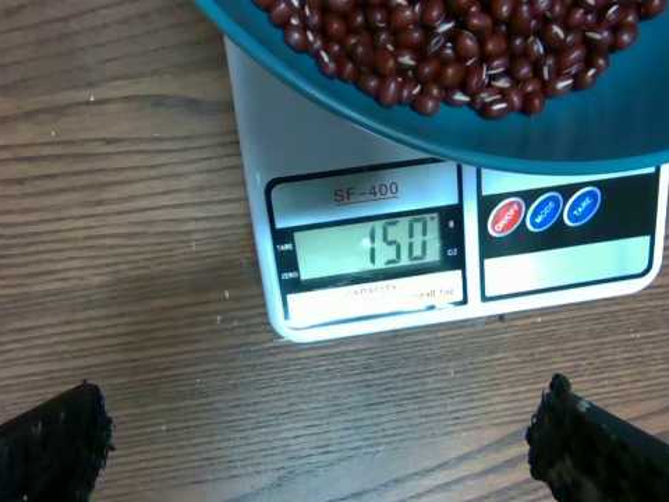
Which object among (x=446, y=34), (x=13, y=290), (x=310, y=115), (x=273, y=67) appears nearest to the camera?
(x=273, y=67)

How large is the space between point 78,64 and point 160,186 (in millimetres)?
52

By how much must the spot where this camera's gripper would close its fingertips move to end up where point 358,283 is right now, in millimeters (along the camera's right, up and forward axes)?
(11, 22, 70)

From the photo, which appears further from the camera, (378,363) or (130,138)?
(378,363)

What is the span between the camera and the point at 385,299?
16.8 cm

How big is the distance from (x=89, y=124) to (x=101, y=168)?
0.053ft

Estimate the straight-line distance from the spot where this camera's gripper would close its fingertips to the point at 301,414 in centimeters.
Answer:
10.0

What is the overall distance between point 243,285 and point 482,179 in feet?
0.32

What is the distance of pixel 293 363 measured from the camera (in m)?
0.18

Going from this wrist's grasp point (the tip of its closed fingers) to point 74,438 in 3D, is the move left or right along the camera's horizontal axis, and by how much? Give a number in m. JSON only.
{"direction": "left", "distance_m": 0.047}

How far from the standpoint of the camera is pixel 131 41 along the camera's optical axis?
0.16 metres

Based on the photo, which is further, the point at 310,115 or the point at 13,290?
the point at 13,290

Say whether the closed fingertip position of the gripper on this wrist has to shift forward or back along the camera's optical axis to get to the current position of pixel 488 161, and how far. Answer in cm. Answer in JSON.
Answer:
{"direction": "back", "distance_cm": 2.0}

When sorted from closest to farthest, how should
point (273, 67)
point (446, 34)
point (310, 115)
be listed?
point (273, 67), point (446, 34), point (310, 115)

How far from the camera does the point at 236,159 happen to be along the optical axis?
0.562 feet

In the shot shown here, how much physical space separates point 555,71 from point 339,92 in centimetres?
6.2

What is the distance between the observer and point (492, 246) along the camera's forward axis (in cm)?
16.6

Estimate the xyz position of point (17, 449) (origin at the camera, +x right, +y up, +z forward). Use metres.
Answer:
(-0.049, -0.031, 0.069)

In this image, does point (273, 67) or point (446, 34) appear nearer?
point (273, 67)

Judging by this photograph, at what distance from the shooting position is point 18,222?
168 millimetres

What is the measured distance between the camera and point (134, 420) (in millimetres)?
183

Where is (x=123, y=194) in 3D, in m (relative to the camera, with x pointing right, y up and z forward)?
(-0.080, 0.021, 0.170)

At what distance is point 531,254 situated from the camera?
169mm

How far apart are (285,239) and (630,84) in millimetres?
111

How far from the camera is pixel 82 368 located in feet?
0.58

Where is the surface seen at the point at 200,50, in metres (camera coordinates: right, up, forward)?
(-0.049, 0.073, 0.165)

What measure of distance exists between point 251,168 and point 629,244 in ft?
0.47
